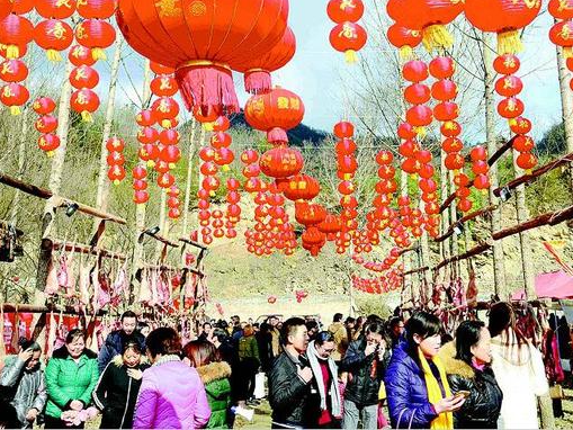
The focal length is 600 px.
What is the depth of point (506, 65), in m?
8.273
